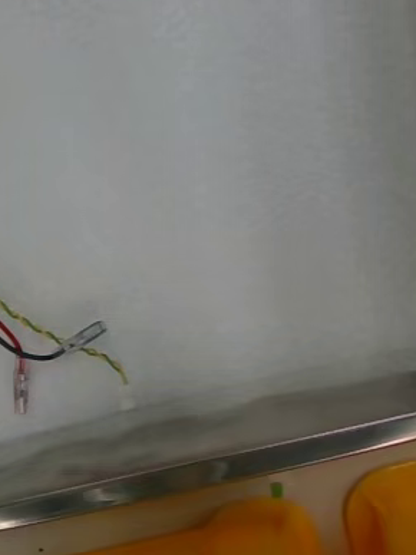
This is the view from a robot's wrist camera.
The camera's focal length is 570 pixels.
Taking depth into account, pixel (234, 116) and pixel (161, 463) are 5.0 in apart.
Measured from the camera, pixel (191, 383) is 8.6 in away.
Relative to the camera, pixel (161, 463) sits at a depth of 8.0 in.
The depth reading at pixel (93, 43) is 7.5 in.
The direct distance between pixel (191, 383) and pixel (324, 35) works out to 5.2 in.
